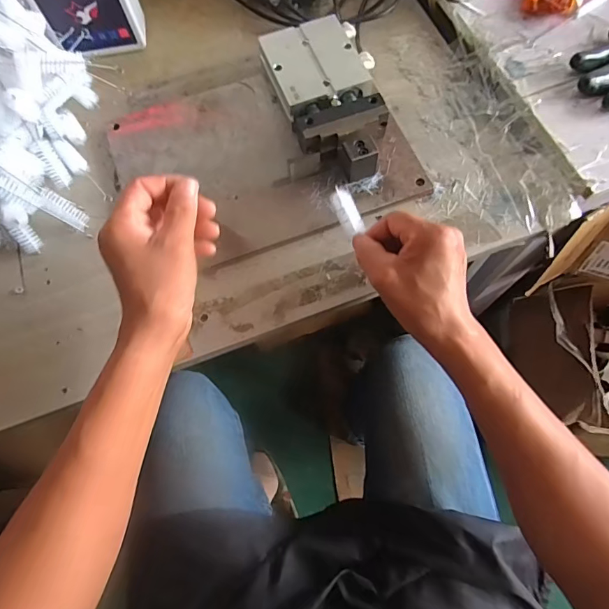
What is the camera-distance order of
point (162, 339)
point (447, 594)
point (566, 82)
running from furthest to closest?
point (566, 82) → point (447, 594) → point (162, 339)

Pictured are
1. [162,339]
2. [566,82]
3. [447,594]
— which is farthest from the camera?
[566,82]

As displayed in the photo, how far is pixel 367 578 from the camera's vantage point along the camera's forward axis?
18.00 inches

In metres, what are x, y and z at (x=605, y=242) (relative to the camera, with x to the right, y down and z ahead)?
(0.479, -0.099, 0.682)

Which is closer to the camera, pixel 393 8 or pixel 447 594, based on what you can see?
pixel 447 594

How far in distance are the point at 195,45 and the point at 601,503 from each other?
65.6 cm

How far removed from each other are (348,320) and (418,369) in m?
0.527

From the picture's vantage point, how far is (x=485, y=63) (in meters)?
0.502

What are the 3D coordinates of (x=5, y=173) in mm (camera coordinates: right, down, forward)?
(-286, -125, 407)

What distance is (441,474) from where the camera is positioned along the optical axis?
1.578 feet

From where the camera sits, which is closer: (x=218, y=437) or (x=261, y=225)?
(x=261, y=225)

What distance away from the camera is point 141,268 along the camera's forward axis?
308mm

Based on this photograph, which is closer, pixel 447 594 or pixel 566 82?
pixel 447 594

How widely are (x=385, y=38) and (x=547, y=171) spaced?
0.890 feet

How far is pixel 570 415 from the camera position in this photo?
0.724 metres

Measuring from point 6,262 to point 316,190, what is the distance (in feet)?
1.100

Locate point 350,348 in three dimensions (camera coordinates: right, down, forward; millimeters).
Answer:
(111, 106, 1054)

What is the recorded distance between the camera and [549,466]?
1.034ft

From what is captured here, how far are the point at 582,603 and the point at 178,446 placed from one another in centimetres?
38.9

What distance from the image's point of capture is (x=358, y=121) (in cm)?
43.8

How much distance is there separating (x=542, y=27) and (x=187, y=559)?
0.730 metres

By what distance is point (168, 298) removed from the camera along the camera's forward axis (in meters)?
0.314

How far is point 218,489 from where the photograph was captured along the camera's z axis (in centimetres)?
47.8
